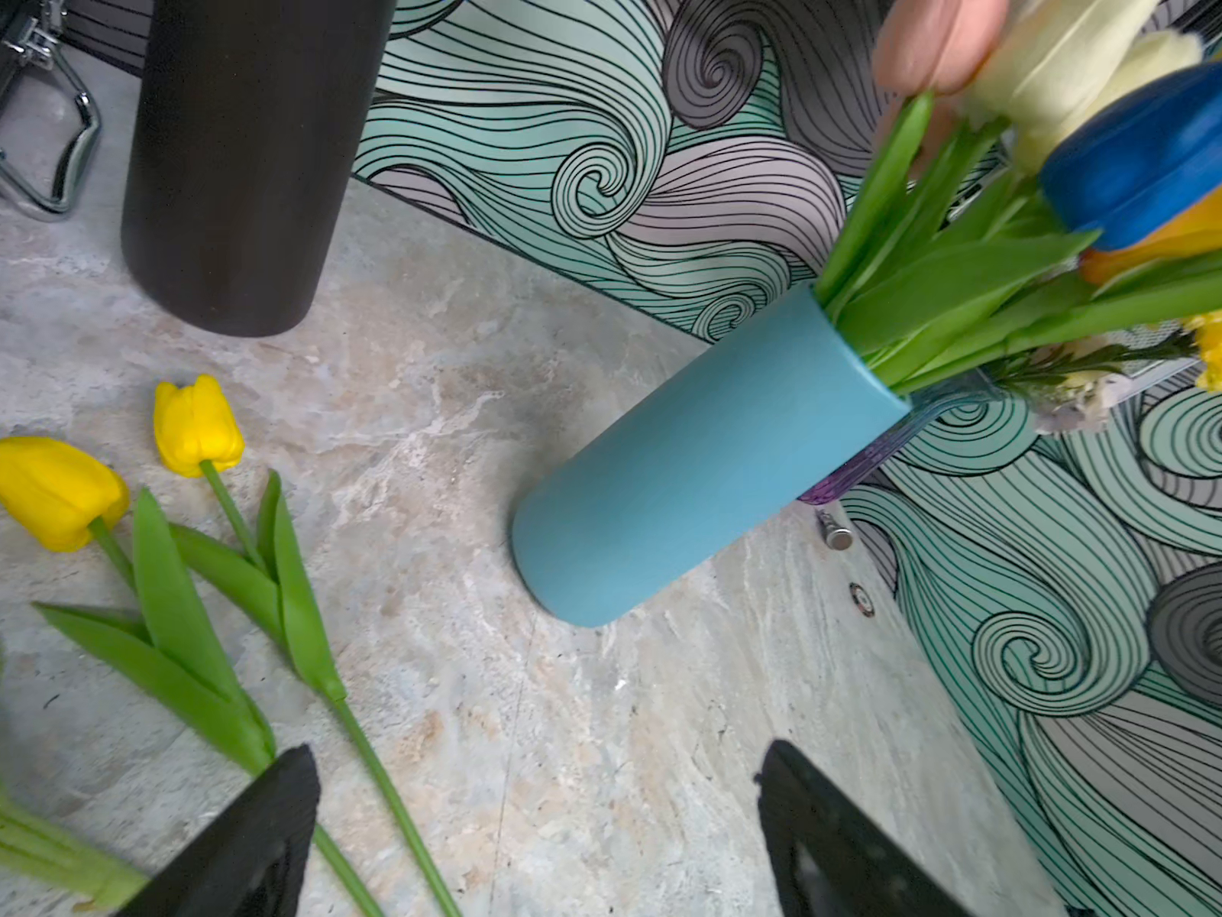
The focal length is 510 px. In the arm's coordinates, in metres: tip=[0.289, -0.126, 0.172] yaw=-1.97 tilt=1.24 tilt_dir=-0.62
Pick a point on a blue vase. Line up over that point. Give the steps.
Blue vase: at (774, 406)
Spot straight below the gripper: (302, 857)
Offset right in the picture ≈ 0.115 m
Offset up in the picture ≈ 0.142 m
Picture right, in the arm's axes = (cos(yaw), sin(yaw)) = (cos(-1.97), sin(-1.97)) = (-0.389, -0.921)
Picture up, in the arm's axes = (-sin(yaw), cos(yaw)) = (0.921, -0.389)
Move = offset right × picture right + offset up × picture up = 0.115 × (-0.389, -0.921) + 0.142 × (0.921, -0.389) = (0.086, -0.161) m
Goal = tip + move = (0.289, -0.126) + (0.086, -0.161) = (0.375, -0.287) m
Distance to move = √(0.086² + (-0.161)²) = 0.183 m
Lined up already (within 0.02 m)? 0.183 ≥ 0.02, so no
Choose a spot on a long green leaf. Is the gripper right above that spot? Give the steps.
Long green leaf: at (173, 609)
Spot straight below the gripper: (302, 857)
Offset right in the picture ≈ -0.076 m
Offset up in the picture ≈ 0.069 m
Picture right, in the arm's axes = (cos(yaw), sin(yaw)) = (cos(-1.97), sin(-1.97)) = (-0.389, -0.921)
Picture up, in the arm's axes = (-sin(yaw), cos(yaw)) = (0.921, -0.389)
Move = offset right × picture right + offset up × picture up = -0.076 × (-0.389, -0.921) + 0.069 × (0.921, -0.389) = (0.093, 0.043) m
Goal = tip + move = (0.289, -0.126) + (0.093, 0.043) = (0.382, -0.083) m
Distance to move = √(0.093² + 0.043²) = 0.102 m
Lined up (within 0.02 m)? 0.102 ≥ 0.02, so no
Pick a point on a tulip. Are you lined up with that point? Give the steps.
Tulip: at (937, 36)
Spot straight below the gripper: (302, 857)
Offset right in the picture ≈ 0.078 m
Offset up in the picture ≈ 0.188 m
Picture right, in the arm's axes = (cos(yaw), sin(yaw)) = (cos(-1.97), sin(-1.97)) = (-0.389, -0.921)
Picture up, in the arm's axes = (-sin(yaw), cos(yaw)) = (0.921, -0.389)
Move = offset right × picture right + offset up × picture up = 0.078 × (-0.389, -0.921) + 0.188 × (0.921, -0.389) = (0.143, -0.145) m
Goal = tip + move = (0.289, -0.126) + (0.143, -0.145) = (0.432, -0.271) m
Distance to move = √(0.143² + (-0.145)²) = 0.204 m
Lined up (within 0.02 m)? 0.204 ≥ 0.02, so no
